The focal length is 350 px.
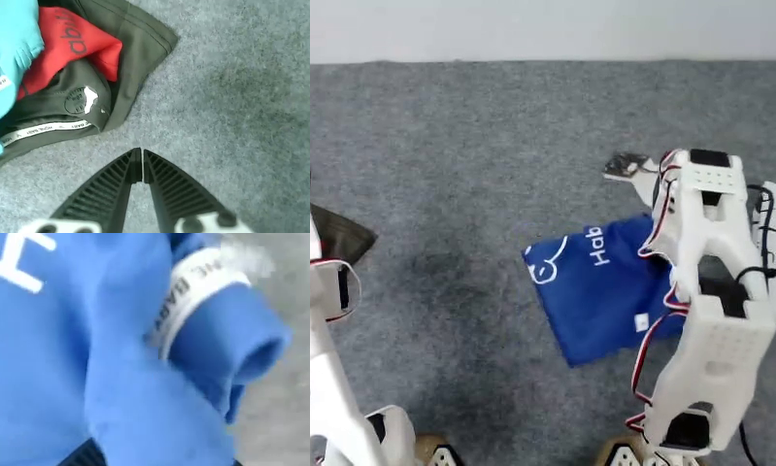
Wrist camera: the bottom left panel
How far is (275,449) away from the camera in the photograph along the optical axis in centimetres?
13.5

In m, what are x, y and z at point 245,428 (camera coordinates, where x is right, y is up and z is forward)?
(0.035, -0.031, 0.133)

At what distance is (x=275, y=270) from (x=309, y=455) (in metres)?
0.076

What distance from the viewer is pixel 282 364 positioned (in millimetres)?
119

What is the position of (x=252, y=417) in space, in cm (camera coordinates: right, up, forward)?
(3.7, -2.6, 13.1)

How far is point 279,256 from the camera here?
0.341 ft

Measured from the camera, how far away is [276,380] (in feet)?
0.401

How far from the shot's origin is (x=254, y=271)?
0.352 ft

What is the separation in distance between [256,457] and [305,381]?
38mm

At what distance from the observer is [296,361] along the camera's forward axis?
0.387 ft

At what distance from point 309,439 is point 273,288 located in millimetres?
62

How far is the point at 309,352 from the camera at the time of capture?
11.6cm

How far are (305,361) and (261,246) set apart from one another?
4.2cm

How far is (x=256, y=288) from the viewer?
0.109m

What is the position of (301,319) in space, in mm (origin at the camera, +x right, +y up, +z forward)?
(47, 10, 111)

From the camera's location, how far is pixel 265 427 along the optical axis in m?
0.132
